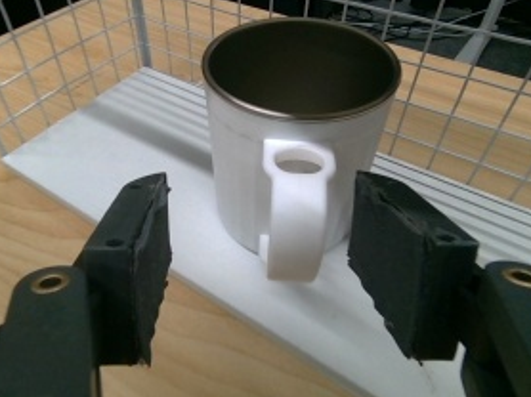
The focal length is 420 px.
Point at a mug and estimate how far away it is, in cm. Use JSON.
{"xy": [302, 73], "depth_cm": 23.7}
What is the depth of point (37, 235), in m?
0.266
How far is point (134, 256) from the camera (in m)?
0.070
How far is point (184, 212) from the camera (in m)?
0.256
